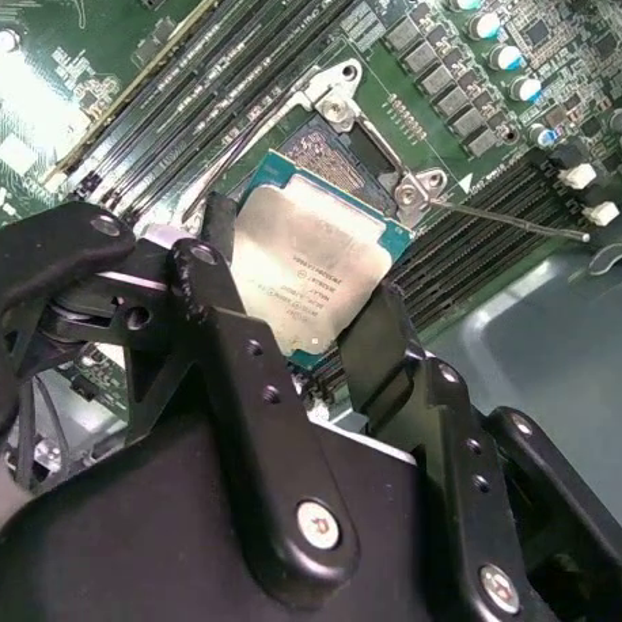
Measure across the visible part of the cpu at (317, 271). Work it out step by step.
Actual size ≈ 4.3 cm
Edges: (236, 214), (364, 304)
Size in pixels = √((364 - 236)² + (304 - 214)²) = 156 px
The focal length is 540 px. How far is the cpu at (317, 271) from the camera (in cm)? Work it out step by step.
Distance = focal length · actual size / size in pixels = 540 · 4.3 / 156 = 14.9 cm
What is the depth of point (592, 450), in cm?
16.9
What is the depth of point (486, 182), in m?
0.221
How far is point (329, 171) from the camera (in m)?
0.215
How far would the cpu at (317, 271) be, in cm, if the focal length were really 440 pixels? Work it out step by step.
Distance = focal length · actual size / size in pixels = 440 · 4.3 / 156 = 12.1 cm
